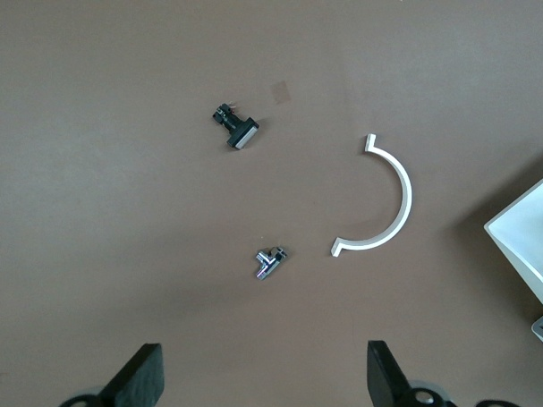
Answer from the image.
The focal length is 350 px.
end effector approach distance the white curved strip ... 37.9 cm
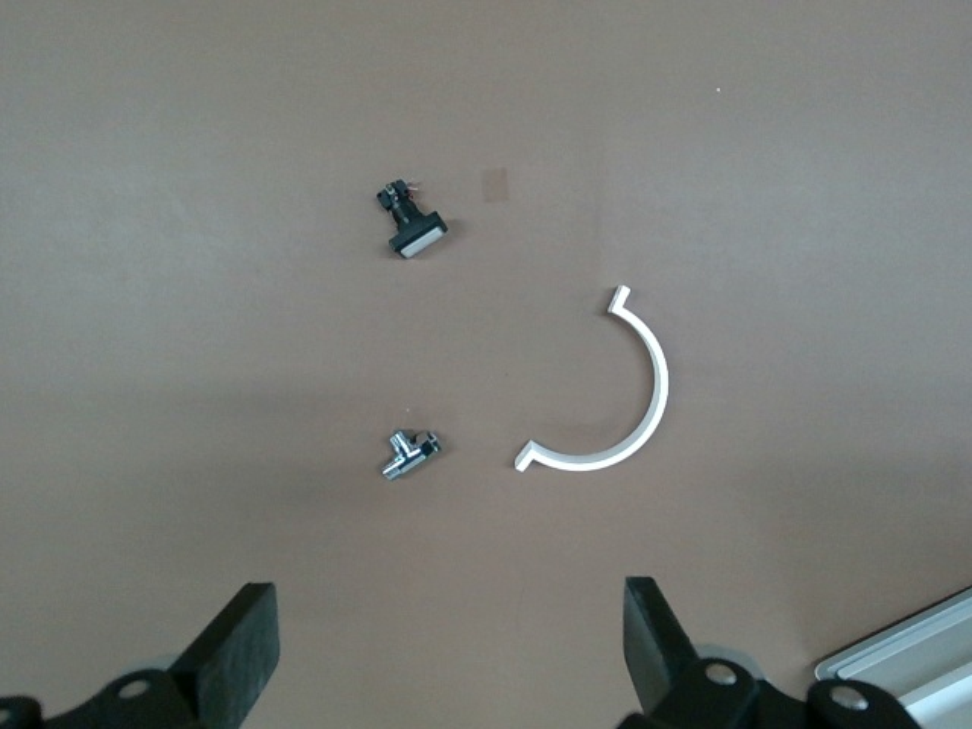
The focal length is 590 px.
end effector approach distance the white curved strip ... 38.1 cm
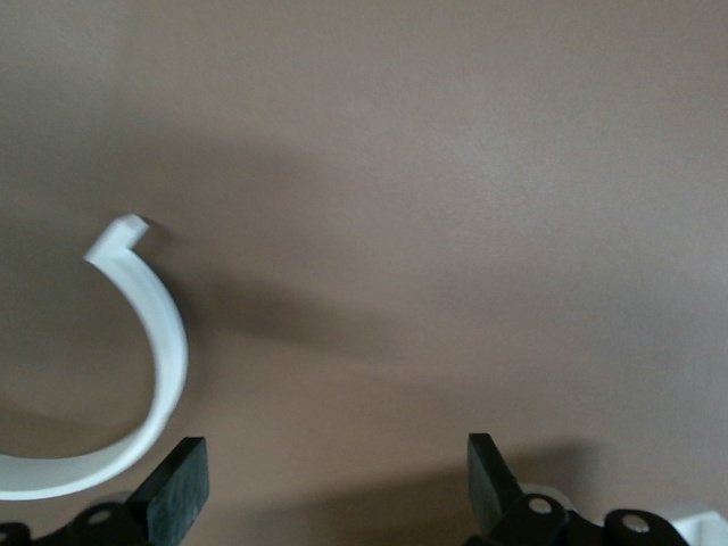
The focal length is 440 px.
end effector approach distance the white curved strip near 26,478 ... 7.7 cm
